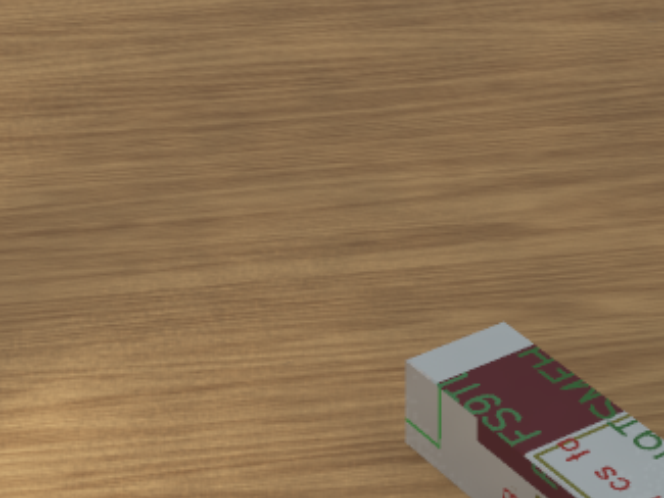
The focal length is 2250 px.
pixel column 620, row 433 camera range: 80 cm
pixel column 213, row 109 vs pixel column 615, row 333 depth delta: 17 cm
pixel column 70, row 211 depth (from camera): 102 cm
